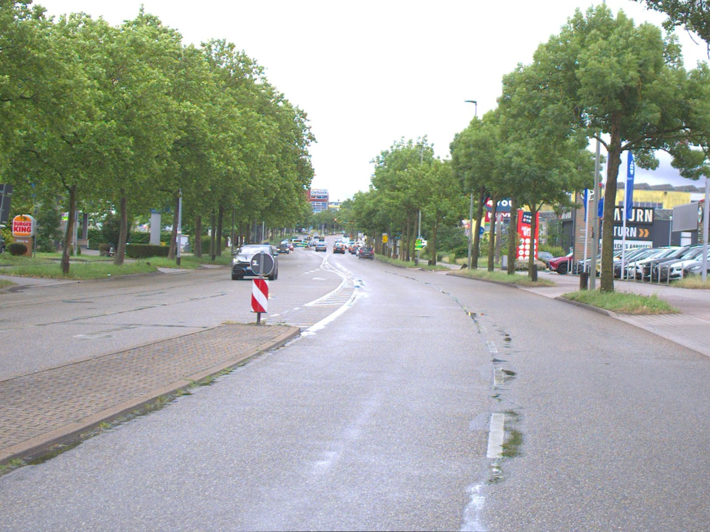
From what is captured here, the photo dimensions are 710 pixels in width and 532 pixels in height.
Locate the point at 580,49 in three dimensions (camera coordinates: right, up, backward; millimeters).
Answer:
(6119, 5849, -41246)

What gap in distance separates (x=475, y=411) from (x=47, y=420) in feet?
13.5

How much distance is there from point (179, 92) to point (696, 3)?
4237 cm

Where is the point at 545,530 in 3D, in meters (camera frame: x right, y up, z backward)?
(1.04, -1.44, -8.34)

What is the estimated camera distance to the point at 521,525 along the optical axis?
8529mm

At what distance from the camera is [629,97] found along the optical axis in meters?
41.8

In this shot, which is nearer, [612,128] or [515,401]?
[515,401]

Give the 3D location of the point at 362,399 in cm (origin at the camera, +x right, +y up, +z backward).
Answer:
(7, -133, -1524)

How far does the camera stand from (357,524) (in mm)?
8388

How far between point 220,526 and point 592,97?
34.7 m

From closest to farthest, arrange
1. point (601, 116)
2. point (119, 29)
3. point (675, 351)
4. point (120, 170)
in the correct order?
point (675, 351) < point (601, 116) < point (119, 29) < point (120, 170)

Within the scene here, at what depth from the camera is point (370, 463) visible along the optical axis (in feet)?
35.1

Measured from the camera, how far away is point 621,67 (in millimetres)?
39824

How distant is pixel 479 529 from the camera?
8.34 metres

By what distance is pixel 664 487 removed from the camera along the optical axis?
9.90 meters

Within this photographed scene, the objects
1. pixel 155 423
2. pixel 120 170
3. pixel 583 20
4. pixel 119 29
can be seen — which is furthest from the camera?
pixel 120 170

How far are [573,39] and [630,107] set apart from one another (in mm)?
2711

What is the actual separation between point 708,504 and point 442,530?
1952mm

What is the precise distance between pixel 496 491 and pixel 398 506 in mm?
877

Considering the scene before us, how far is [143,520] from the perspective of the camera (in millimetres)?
8304

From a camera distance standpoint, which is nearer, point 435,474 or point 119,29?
point 435,474

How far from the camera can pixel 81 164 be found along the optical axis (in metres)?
60.8
